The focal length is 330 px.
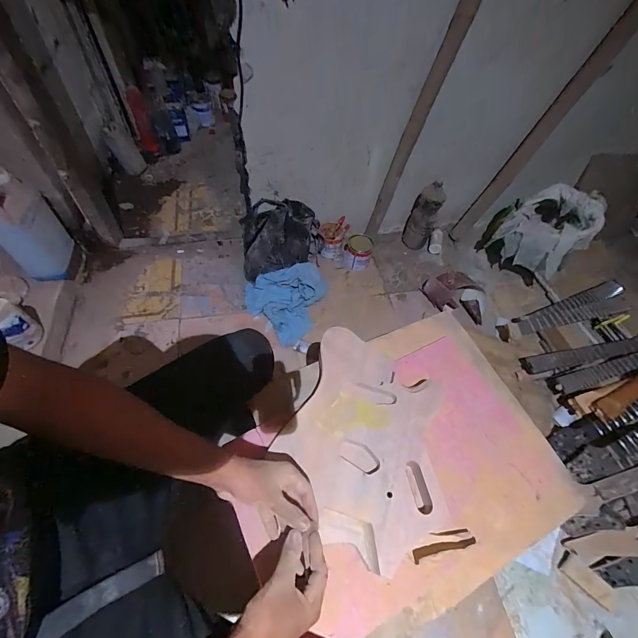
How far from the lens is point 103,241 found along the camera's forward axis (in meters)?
1.274

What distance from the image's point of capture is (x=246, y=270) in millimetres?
1264

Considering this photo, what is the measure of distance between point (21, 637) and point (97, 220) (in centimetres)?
123.5

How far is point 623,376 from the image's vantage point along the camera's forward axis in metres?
1.093

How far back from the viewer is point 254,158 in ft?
3.651

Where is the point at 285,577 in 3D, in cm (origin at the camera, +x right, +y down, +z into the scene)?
(-4.0, 30.6, 39.6)

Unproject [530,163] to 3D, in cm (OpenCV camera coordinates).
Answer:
(80.9, -59.6, 127.9)

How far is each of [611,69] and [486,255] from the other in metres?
0.672

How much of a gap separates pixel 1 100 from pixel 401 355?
3.917 feet

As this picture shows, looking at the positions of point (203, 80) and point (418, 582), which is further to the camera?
point (203, 80)

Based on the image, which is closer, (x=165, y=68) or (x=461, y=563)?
(x=461, y=563)

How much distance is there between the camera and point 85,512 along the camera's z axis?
381mm

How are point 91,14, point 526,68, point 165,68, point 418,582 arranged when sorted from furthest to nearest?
point 165,68
point 91,14
point 526,68
point 418,582

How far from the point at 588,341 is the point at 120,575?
4.885 feet

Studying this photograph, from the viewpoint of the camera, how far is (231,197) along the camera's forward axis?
5.017 ft

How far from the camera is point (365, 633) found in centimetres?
47.4

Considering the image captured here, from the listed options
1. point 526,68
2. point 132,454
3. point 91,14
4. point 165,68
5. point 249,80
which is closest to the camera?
point 132,454

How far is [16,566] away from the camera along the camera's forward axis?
298mm

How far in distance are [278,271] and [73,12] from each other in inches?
47.51

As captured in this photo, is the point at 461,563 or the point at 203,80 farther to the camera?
the point at 203,80

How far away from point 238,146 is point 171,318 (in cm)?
66.9

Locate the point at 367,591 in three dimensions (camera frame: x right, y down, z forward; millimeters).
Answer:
(72, 407, 498)

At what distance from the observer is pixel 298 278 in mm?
1214
